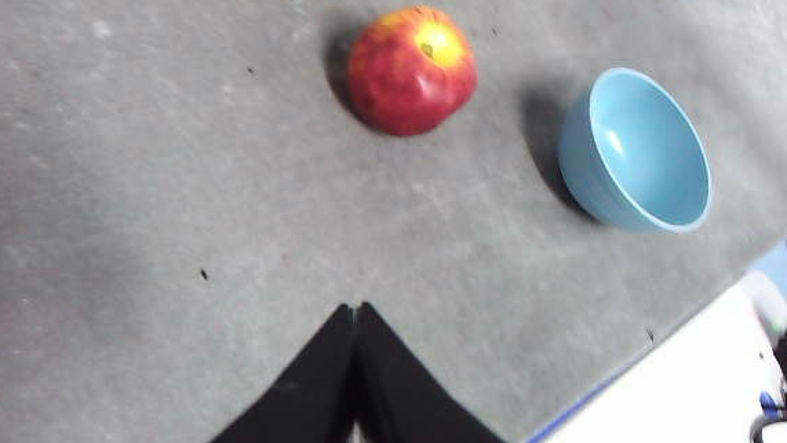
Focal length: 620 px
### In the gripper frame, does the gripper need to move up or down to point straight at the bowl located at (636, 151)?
Down.

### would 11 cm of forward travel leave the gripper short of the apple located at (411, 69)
Yes.

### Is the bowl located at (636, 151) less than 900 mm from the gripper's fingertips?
Yes.

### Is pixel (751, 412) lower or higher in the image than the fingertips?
Lower.

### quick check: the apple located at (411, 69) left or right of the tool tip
Right.

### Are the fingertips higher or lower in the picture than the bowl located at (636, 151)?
Lower.

